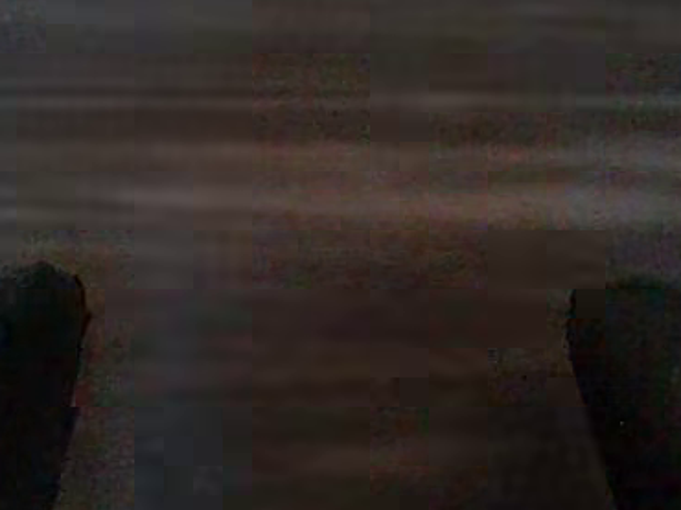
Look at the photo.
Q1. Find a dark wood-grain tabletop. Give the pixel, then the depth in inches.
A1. 363,131, 6 inches

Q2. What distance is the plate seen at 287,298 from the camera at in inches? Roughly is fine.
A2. The camera can't see the plate from here.

